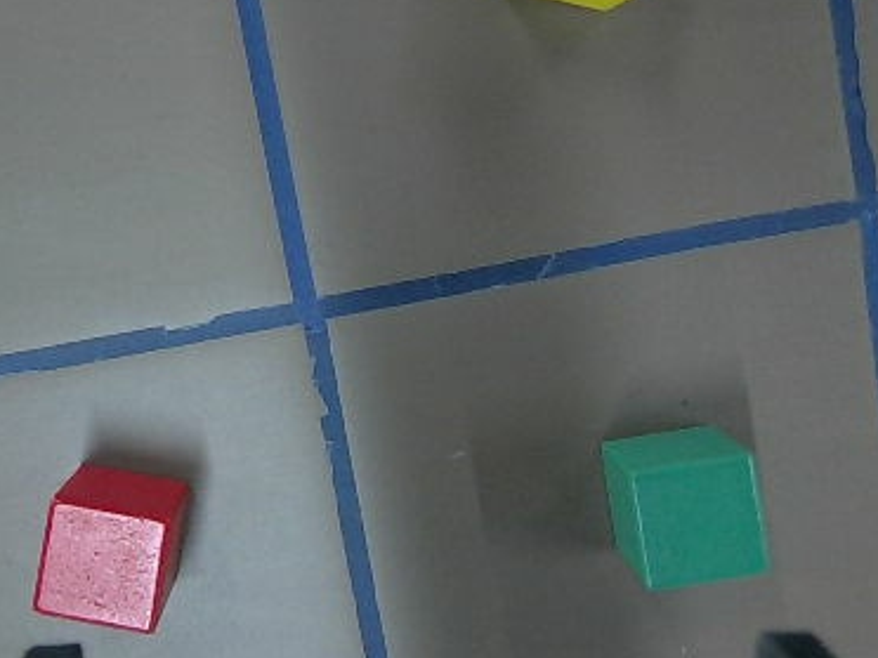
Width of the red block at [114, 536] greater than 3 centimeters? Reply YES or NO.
YES
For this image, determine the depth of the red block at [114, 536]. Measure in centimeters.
42.4
